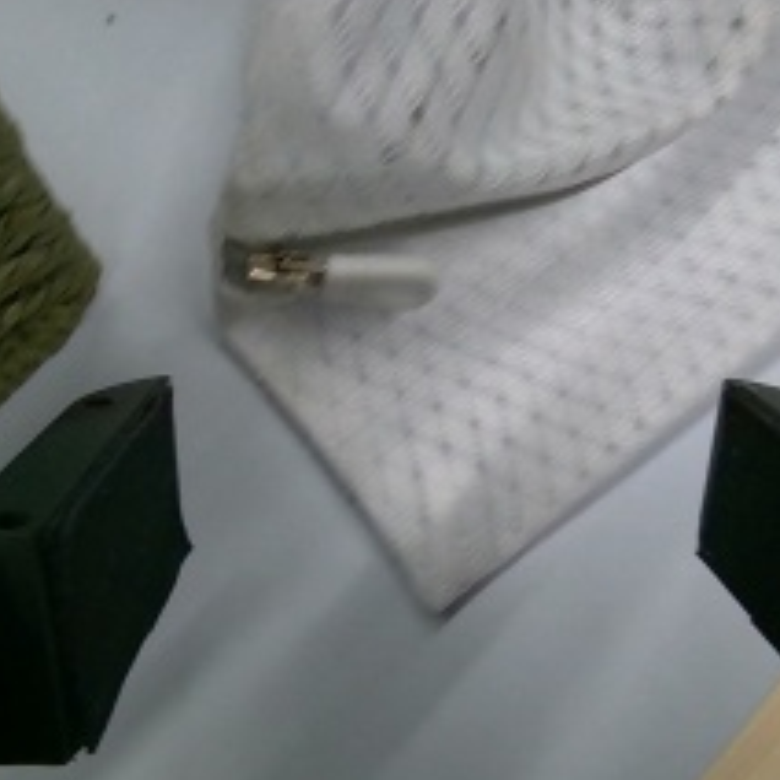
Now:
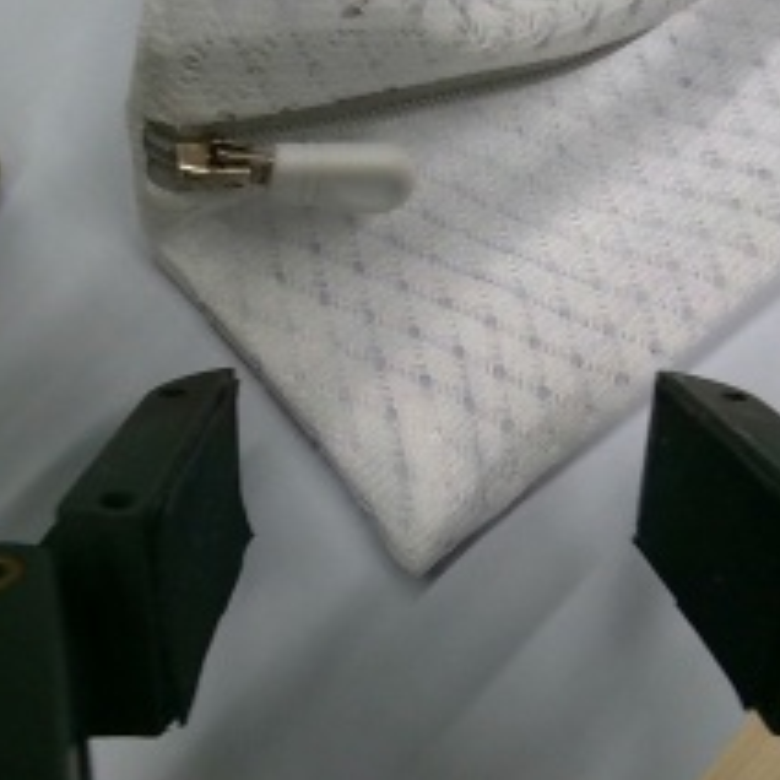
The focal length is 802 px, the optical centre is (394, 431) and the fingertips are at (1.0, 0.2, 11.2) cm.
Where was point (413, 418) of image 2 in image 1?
[435, 479]
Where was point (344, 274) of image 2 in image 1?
[378, 357]
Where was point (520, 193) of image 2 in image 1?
[526, 292]
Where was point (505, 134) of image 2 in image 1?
[515, 243]
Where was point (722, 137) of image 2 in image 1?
[698, 248]
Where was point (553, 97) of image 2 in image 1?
[556, 213]
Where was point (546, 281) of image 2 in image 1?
[548, 365]
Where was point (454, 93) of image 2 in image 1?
[472, 215]
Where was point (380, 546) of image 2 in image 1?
[406, 587]
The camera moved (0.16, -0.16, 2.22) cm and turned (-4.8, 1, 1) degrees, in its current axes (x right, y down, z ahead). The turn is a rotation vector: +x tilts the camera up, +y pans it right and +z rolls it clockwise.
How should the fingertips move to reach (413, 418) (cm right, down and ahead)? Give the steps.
In image 1: (435, 479)
Lens distortion: small
Without the rotation = (435, 479) rotated by (4.8, -1, -1) degrees = (421, 411)
Shift in x = 421 - 413 = 8 px, too small to triangulate
Depth by eye ≈ 11.7 cm
Right of the camera = (x - centre x) · depth / focal length = (413 - 394) · 11.7 / 802 = 0.3 cm
Down from the camera = (y - centre y) · depth / focal length = (418 - 431) · 11.7 / 802 = -0.2 cm
From the fingertips = (right, down, depth) - fingertips = (0.3, -0.2, 11.7) - (1.0, 0.2, 11.2) = (-0.7, -0.4, 0.5) cm
Between the fingers? maybe
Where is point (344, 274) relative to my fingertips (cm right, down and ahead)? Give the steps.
In image 1: (378, 357)
Lens distortion: small
Without the rotation = (378, 357) rotated by (4.8, -1, -1) degrees = (362, 289)
Shift in x = 362 - 344 = 18 px
Pixels from centre = 362 - 394 = -32 px
Depth = (focal length · move right - pixels from centre · move ahead) / shift = (802 · 0.16 - (-32) · 2.22) / 18 = (128.32 - (-71.04)) / 18 = 199.36 / 18 = 11.1 cm
Right of the camera = (x - centre x) · depth / focal length = (344 - 394) · 11.1 / 802 = -0.7 cm
Down from the camera = (y - centre y) · depth / focal length = (274 - 431) · 11.1 / 802 = -2.2 cm
From the fingertips = (right, down, depth) - fingertips = (-0.7, -2.2, 11.1) - (1.0, 0.2, 11.2) = (-1.7, -2.4, -0.1) cm
Between the fingers? no
